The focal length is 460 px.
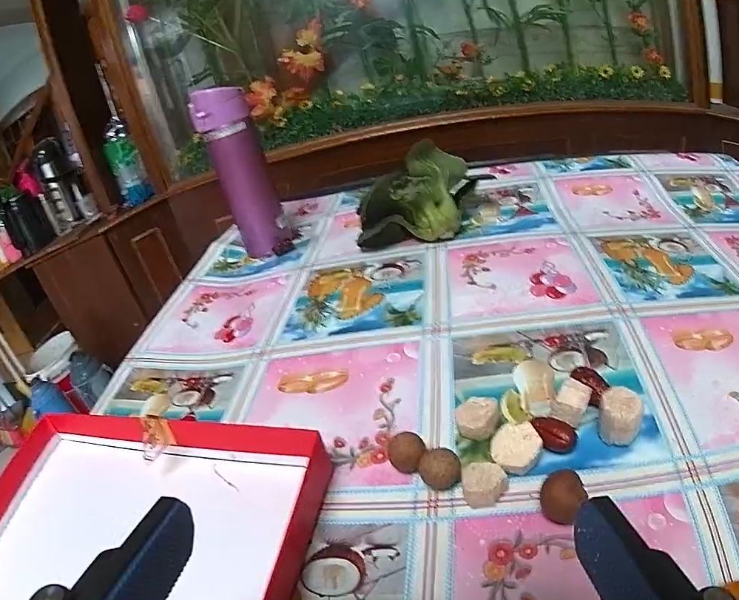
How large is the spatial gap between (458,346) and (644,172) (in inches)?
16.57

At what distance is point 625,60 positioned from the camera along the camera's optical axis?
1.137 metres

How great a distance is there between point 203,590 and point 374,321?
0.793 ft

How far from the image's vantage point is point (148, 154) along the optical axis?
1323 mm

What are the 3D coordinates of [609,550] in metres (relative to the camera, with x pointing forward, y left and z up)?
(0.078, -0.053, -0.053)

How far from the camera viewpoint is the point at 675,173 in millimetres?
501

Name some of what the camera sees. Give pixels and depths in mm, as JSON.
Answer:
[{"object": "leafy green vegetable", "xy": [413, 200], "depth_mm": 443}, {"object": "wooden cabinet", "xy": [535, 134], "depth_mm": 1203}, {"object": "purple flask", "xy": [237, 174], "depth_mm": 508}]

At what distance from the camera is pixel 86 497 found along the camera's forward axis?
0.253 metres

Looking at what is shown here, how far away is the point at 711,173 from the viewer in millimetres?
485

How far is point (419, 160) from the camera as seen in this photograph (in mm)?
453

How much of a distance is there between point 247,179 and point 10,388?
209.3 cm

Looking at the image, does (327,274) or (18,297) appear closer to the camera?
(327,274)

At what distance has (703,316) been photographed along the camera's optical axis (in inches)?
11.09

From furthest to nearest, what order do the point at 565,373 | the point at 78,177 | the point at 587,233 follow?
the point at 78,177 > the point at 587,233 > the point at 565,373

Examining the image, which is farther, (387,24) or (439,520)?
(387,24)

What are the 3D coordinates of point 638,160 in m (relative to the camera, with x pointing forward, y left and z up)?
(0.543, -0.372, 0.212)

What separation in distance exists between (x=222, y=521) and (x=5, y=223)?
166.3 centimetres

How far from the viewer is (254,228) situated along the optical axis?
0.541 meters
